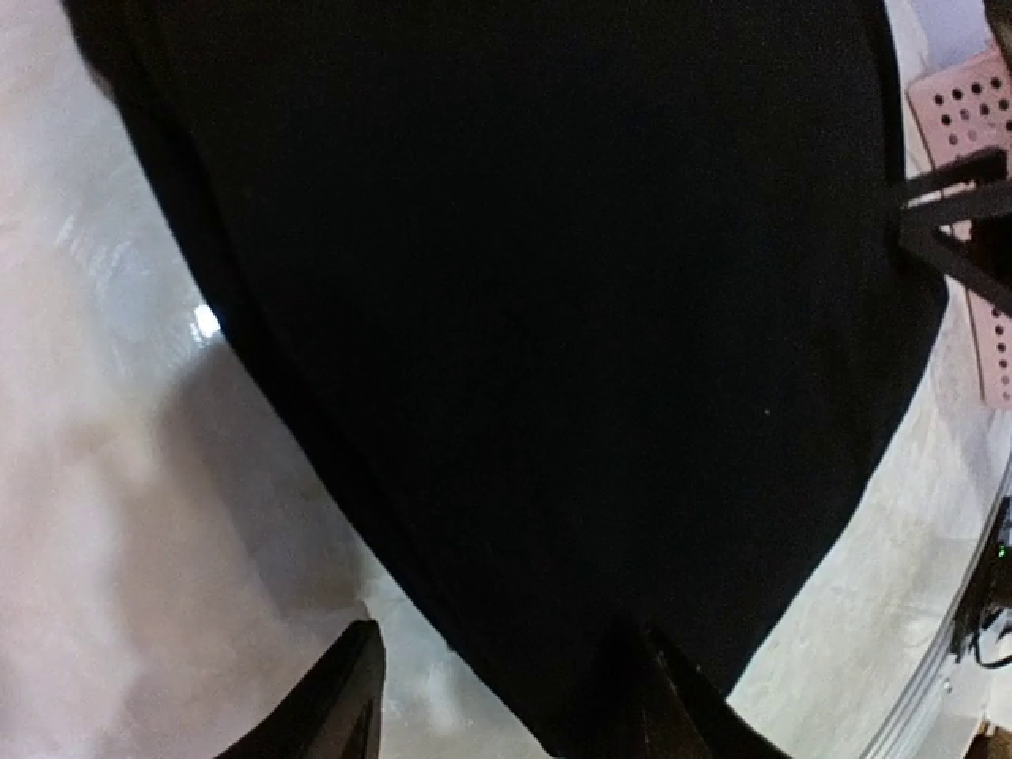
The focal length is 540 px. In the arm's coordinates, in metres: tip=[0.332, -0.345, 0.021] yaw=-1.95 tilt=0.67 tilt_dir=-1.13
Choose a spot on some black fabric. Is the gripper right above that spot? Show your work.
Black fabric: at (563, 285)
Going straight down, the gripper lands at: (466, 617)
Offset right in the image ≈ 0.022 m
Offset up in the image ≈ 0.074 m
Image right, in the arm's axes = (cos(yaw), sin(yaw)) = (cos(-1.95), sin(-1.95)) = (-0.370, -0.929)
Image up, in the arm's axes = (-sin(yaw), cos(yaw)) = (0.929, -0.370)
Move = offset right * image right + offset up * image up = 0.022 * (-0.370, -0.929) + 0.074 * (0.929, -0.370) = (0.061, -0.048) m
Target = tip + move = (0.332, -0.345) + (0.061, -0.048) = (0.393, -0.393) m
Distance to move = sqrt(0.061^2 + (-0.048)^2) = 0.078 m
Lined up (within 0.02 m)? 0.078 >= 0.02, so no
